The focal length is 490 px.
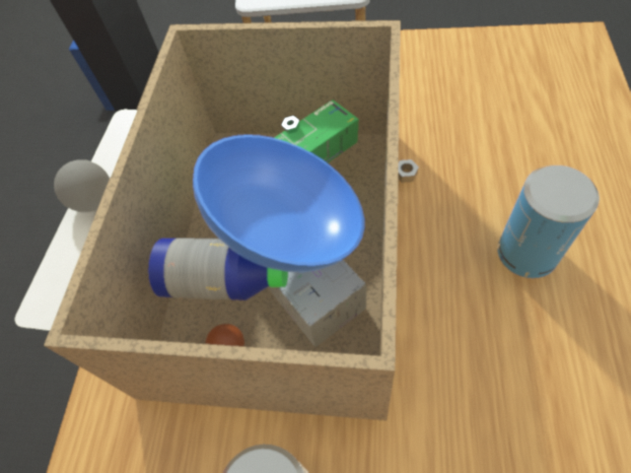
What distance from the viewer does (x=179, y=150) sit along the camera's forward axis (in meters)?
0.579

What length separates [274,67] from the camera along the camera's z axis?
588 mm

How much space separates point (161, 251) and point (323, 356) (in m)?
0.193

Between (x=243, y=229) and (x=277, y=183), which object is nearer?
(x=243, y=229)

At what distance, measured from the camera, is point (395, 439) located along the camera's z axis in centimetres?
47.0

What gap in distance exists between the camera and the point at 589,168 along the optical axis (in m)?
0.613

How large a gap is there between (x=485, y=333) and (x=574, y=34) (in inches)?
20.14

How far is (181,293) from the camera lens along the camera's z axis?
1.477 ft

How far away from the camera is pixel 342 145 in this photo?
0.574 meters

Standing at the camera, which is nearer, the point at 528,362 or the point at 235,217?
the point at 235,217

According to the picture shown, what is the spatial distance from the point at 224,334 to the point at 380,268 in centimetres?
18.9

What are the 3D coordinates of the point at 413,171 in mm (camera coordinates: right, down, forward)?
(123, -81, 618)

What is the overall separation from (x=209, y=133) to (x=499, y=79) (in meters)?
0.421

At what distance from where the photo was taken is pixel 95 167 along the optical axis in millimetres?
616

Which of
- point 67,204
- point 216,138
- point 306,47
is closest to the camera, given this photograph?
point 306,47

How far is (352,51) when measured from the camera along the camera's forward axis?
558 millimetres

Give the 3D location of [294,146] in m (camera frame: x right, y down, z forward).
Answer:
(-0.021, -0.091, 0.497)

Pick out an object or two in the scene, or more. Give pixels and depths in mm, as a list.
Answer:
- nut (409,167): 631 mm
- ball (81,185): 597 mm
- bowl (277,203): 489 mm
- bottle (207,271): 436 mm
